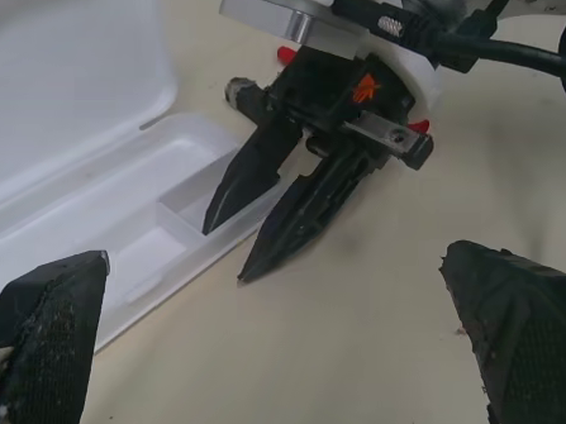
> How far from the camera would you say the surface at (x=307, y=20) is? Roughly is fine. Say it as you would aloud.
fifteen centimetres
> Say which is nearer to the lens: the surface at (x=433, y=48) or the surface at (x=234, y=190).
the surface at (x=433, y=48)
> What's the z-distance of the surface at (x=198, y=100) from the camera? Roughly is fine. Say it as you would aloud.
thirty-two centimetres
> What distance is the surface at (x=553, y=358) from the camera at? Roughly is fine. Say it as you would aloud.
seven centimetres
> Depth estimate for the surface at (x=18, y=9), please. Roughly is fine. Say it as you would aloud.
twenty-three centimetres
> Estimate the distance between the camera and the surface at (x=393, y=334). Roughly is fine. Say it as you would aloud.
twenty centimetres
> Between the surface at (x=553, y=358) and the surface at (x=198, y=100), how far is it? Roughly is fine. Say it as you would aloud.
twenty-eight centimetres
